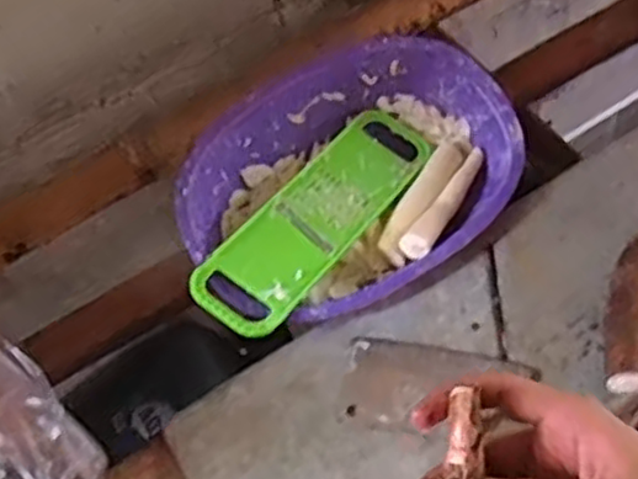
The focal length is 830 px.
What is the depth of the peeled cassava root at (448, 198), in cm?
74.8
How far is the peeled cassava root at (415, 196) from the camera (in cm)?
75.5
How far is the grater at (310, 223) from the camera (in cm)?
73.4
